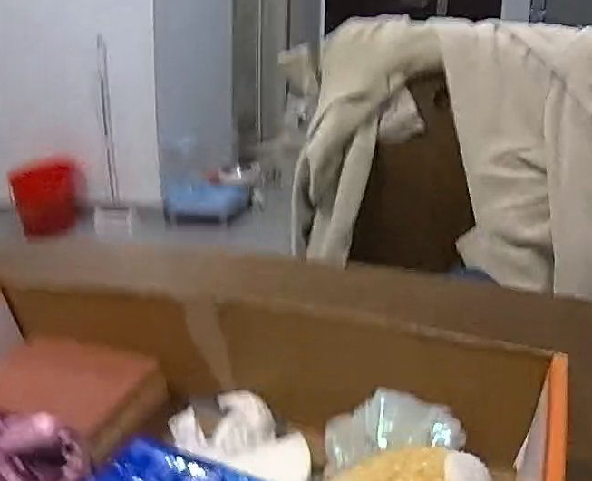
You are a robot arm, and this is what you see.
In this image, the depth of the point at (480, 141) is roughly thirty-eight inches.
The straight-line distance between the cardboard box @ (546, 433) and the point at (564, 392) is one inch.
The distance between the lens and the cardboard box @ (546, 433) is nine inches.
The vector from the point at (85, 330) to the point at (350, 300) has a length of eight inches.
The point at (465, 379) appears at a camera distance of twelve inches.
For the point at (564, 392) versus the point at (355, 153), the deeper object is the point at (355, 153).
